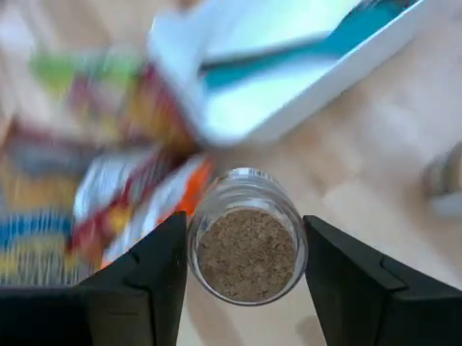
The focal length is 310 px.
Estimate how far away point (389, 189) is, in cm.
25.7
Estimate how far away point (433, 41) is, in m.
0.256
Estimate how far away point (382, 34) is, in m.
0.203
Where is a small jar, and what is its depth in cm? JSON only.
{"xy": [246, 188], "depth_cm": 9.8}
